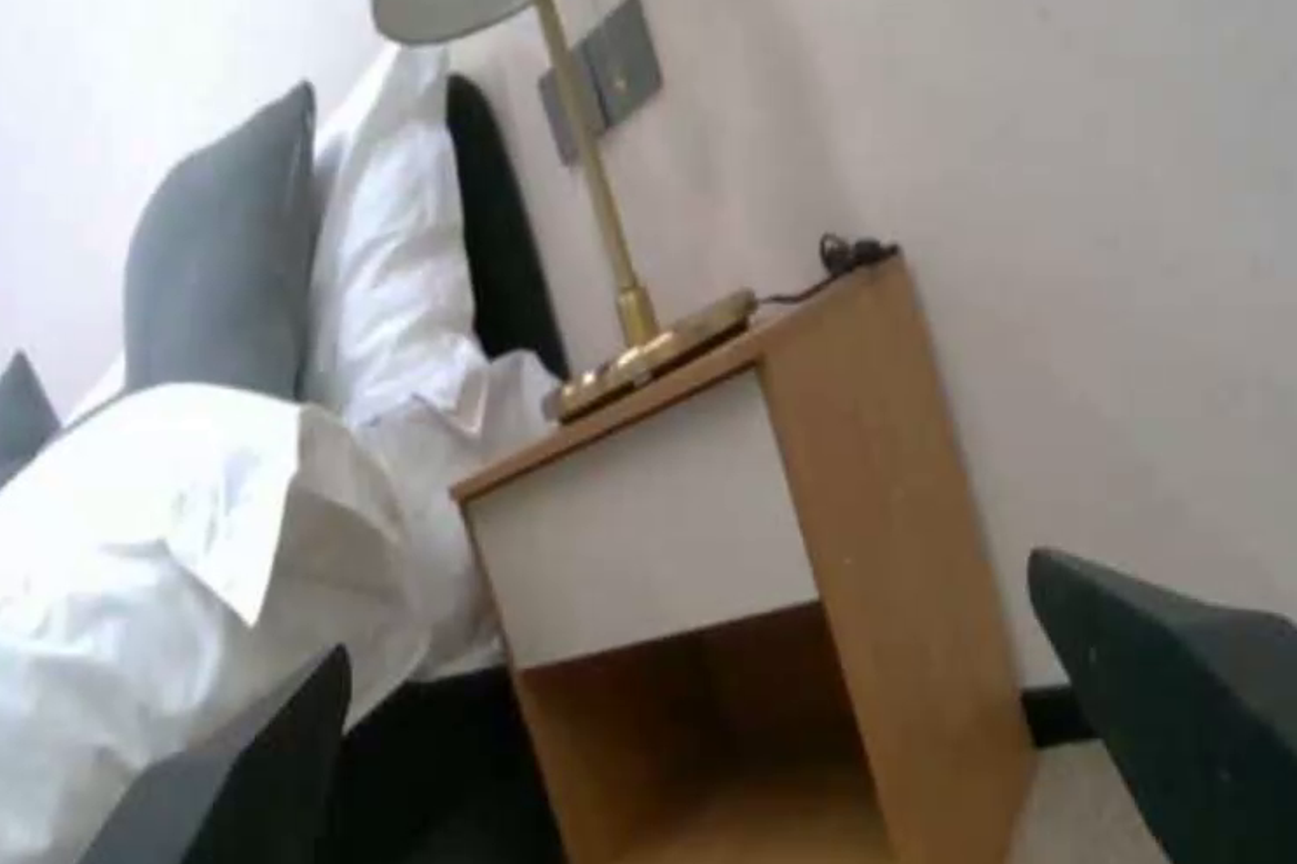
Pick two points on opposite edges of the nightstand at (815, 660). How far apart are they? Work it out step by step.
Real span ≈ 48.6 cm
Edges: (535, 747), (998, 604)
Span in pixels = √((998 − 535)² + (747 − 604)²) = 485 px
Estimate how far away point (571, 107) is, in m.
0.851
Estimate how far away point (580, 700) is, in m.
0.940
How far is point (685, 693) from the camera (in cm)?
105.2
